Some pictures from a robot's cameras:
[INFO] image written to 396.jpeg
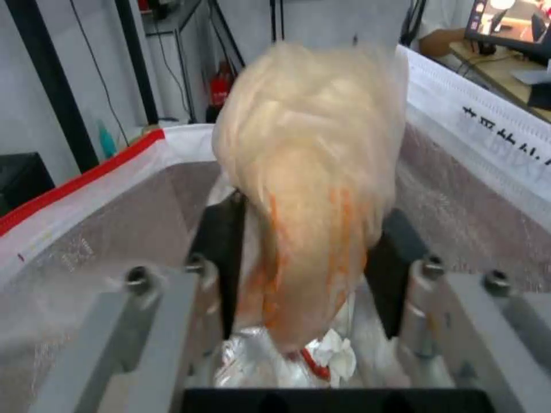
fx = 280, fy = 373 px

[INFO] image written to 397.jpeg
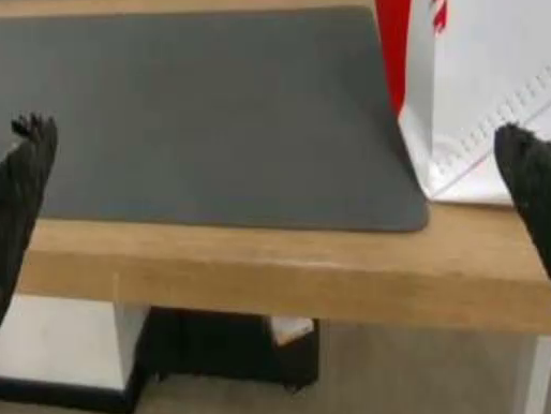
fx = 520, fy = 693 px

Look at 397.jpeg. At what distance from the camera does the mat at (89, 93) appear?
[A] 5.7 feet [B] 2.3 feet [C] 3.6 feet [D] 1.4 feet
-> [D] 1.4 feet
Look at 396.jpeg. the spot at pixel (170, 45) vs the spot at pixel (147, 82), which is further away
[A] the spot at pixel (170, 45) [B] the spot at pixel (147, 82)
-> [A] the spot at pixel (170, 45)
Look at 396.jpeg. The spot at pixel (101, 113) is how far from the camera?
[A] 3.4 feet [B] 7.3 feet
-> [A] 3.4 feet
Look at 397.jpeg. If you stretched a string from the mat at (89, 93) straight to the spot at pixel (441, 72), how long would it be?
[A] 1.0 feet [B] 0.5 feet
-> [A] 1.0 feet
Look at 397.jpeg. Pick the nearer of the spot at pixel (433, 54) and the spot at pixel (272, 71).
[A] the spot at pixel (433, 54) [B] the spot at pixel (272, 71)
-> [A] the spot at pixel (433, 54)
